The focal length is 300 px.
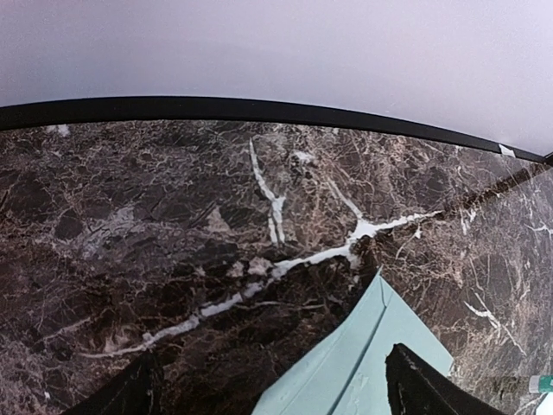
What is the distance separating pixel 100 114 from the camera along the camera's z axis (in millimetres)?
168

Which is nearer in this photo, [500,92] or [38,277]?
[38,277]

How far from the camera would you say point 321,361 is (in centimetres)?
15.9

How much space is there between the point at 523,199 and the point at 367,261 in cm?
36.5

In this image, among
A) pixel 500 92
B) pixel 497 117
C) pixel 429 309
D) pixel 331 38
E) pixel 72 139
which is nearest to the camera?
pixel 72 139

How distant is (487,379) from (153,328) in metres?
0.302

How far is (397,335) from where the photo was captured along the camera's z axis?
181mm

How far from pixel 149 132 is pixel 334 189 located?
0.430ft

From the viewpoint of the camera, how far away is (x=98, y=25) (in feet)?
0.417

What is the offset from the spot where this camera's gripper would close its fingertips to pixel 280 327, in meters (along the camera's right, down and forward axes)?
(0.004, 0.013, 0.067)

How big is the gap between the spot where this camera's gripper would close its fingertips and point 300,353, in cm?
7.3

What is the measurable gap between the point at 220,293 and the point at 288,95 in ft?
0.517

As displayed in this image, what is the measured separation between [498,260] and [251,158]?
0.295m

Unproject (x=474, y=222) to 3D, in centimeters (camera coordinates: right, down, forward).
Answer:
(21.8, 1.5, 26.3)

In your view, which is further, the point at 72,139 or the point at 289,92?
the point at 289,92

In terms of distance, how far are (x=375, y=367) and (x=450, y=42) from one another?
254 millimetres

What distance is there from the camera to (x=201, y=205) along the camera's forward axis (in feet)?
0.553

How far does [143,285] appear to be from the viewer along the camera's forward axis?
141 mm

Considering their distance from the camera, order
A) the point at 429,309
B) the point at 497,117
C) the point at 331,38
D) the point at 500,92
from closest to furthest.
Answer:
1. the point at 331,38
2. the point at 429,309
3. the point at 500,92
4. the point at 497,117

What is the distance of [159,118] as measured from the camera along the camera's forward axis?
18.3cm

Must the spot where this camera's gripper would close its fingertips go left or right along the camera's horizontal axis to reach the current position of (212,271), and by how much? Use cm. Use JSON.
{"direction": "left", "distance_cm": 3.4}

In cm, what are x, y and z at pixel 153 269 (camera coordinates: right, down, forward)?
(-6.1, 3.2, 14.6)

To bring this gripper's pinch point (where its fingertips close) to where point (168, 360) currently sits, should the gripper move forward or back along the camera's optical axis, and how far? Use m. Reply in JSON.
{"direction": "forward", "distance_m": 0.040}

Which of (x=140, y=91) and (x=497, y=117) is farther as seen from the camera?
(x=497, y=117)

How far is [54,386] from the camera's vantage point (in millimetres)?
104

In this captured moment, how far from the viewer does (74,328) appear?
120 millimetres

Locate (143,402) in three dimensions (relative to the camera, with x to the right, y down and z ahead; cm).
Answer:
(-4.1, 6.3, 7.6)
